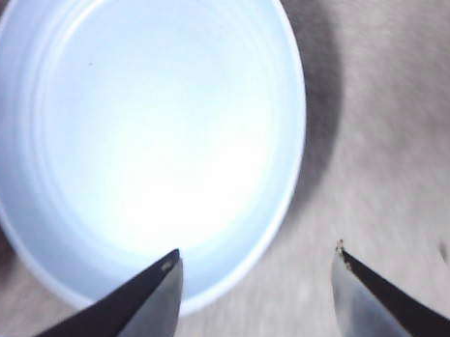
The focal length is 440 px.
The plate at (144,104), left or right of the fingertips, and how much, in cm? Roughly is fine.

left: 7

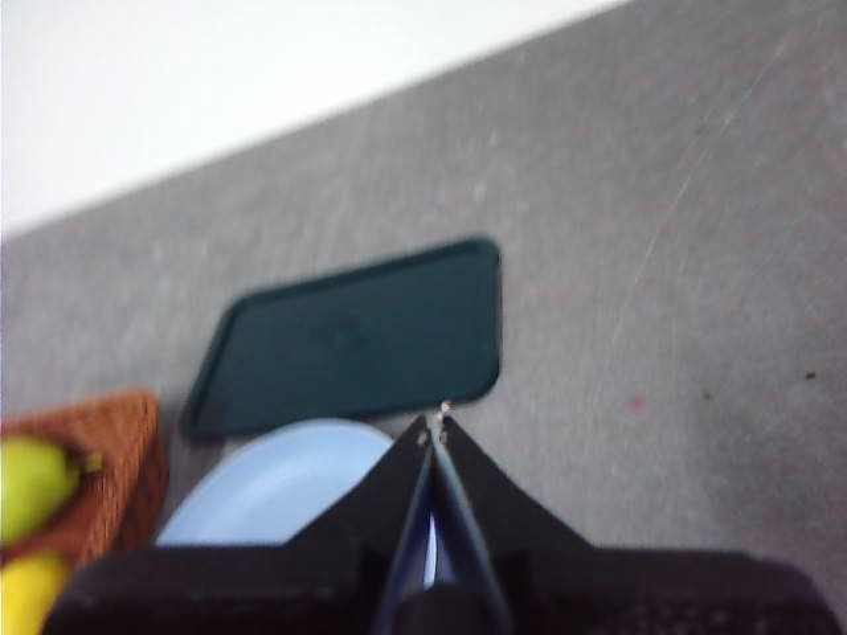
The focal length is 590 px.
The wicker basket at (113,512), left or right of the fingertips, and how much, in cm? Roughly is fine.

left: 20

